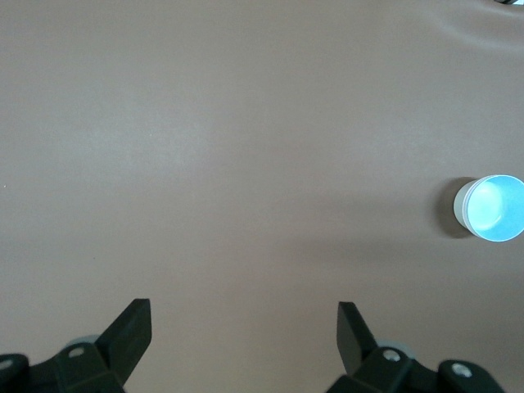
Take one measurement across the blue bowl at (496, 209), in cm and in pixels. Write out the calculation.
Real span ≈ 11.7 cm
Opposite edges: (488, 176), (488, 240)
Apparent span = 240 - 176 = 64 px
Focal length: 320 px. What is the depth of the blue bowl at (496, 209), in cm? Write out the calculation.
Distance from the camera = focal length * real span / apparent span = 320 * 11.7 / 64 = 58.5 cm
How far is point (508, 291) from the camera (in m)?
0.635
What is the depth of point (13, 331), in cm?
61.1
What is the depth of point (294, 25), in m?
0.572
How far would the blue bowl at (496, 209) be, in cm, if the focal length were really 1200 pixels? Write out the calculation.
Distance from the camera = focal length * real span / apparent span = 1200 * 11.7 / 64 = 219.4 cm
